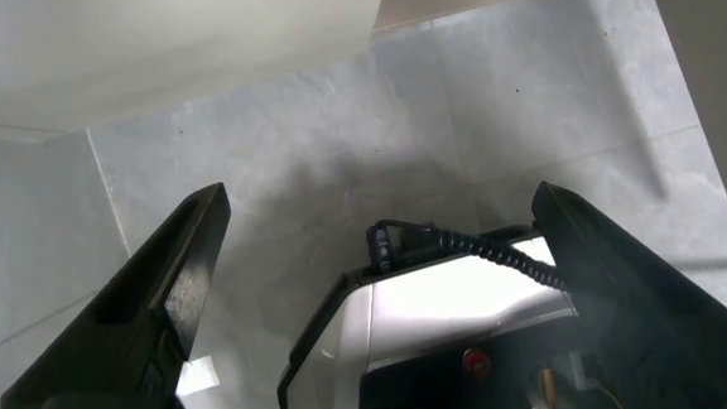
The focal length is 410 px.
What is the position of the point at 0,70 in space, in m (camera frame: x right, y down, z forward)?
(-0.249, -0.092, 0.273)

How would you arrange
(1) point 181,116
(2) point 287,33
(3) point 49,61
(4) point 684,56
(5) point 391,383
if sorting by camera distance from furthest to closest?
1. (1) point 181,116
2. (4) point 684,56
3. (5) point 391,383
4. (2) point 287,33
5. (3) point 49,61

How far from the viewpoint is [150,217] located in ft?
2.054

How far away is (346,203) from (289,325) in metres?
0.219

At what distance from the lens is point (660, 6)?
522mm

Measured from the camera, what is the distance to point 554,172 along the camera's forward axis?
26.11 inches

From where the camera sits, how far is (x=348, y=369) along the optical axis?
0.435 meters

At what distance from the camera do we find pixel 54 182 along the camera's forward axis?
0.519 metres

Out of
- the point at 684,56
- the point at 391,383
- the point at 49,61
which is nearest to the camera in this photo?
the point at 49,61

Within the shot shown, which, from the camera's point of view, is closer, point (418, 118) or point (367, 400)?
point (367, 400)

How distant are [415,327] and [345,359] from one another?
83 mm

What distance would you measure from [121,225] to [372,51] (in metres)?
0.471

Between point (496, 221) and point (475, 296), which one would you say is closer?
point (475, 296)

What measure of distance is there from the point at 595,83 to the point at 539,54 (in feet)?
0.336

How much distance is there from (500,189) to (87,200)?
0.623 meters

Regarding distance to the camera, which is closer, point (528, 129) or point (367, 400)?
point (367, 400)

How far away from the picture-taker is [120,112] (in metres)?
0.462

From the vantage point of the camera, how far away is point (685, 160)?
67.3 centimetres

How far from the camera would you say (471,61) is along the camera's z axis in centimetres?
64.0

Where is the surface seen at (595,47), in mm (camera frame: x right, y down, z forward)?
(363, -247, 653)

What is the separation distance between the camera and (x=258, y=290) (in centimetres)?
65.2

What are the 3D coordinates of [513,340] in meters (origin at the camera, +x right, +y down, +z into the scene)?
(0.159, 0.145, 0.436)

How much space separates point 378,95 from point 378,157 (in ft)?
0.308
